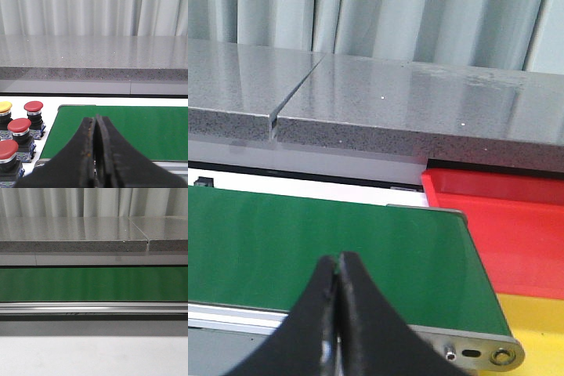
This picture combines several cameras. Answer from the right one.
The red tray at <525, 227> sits 17.0 inches from the gripper's fingertips.
